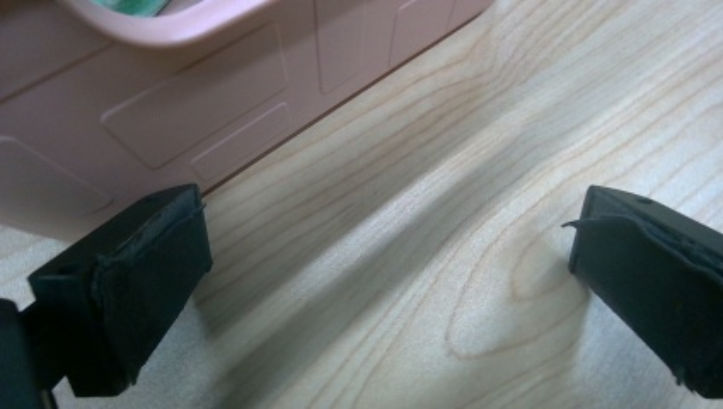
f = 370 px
(1) How far is the spot at column 203, row 282 from me, looking through this camera? [millimetres] A rough figure will do.
Solution: 95
(2) What distance is the spot at column 399, row 138 from the camera at? [millimetres] A rough figure will do.
Solution: 109
(3) What's the distance to the spot at column 403, row 179 from the camera position? [millimetres] A rough figure will do.
Solution: 104
(4) Work out how far the spot at column 338, row 161 is from the camera's viewpoint. [millimetres] A rough figure will do.
Solution: 107
(5) Camera distance of the spot at column 430, row 21? [millimetres] A rough figure will do.
Solution: 107
(6) Compute the norm of the vector from the spot at column 203, row 282 to the spot at column 399, row 138. [millimetres] A rough figure will do.
Solution: 67
(7) How far off is the spot at column 433, row 237 from whoever took this picture? [millimetres] A rough figure will do.
Solution: 98
